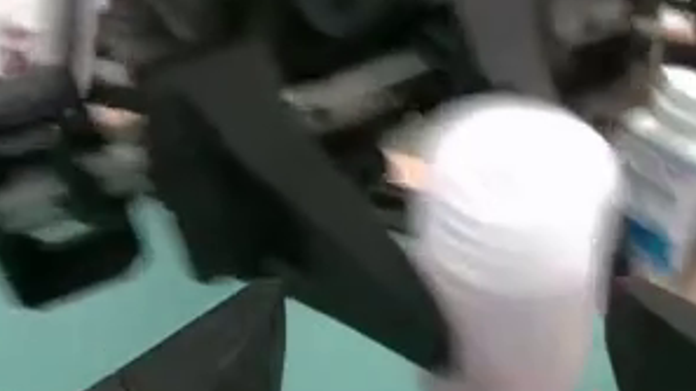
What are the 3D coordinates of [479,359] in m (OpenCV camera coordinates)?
(0.023, 0.028, 0.130)

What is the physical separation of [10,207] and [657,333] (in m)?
0.133

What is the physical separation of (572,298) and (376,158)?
0.089m

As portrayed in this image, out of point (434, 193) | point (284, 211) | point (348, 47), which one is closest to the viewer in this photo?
point (434, 193)

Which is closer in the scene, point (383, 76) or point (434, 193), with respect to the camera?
point (434, 193)

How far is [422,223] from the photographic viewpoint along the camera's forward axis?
5.00 inches

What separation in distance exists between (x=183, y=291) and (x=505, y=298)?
1.302 ft

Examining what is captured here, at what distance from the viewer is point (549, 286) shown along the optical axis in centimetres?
11.9

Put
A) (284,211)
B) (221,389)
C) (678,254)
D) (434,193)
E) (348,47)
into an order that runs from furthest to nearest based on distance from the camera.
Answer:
(678,254)
(348,47)
(284,211)
(434,193)
(221,389)

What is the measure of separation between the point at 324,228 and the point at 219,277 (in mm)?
48

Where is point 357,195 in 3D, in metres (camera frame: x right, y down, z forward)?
(0.002, 0.000, 0.143)

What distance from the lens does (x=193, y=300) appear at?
48.7 centimetres

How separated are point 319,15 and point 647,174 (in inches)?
7.77

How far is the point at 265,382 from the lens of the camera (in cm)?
9.3

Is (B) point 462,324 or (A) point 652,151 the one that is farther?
(A) point 652,151

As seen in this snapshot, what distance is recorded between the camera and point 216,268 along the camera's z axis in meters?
0.175

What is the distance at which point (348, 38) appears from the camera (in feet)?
0.602

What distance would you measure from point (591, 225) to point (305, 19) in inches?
3.59

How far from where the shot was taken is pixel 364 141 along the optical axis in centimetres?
19.8

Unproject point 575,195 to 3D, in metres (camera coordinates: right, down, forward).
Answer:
(0.035, 0.000, 0.116)

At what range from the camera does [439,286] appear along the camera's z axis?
127 millimetres

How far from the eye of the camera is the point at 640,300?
9.5 centimetres

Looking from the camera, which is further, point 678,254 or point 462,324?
point 678,254
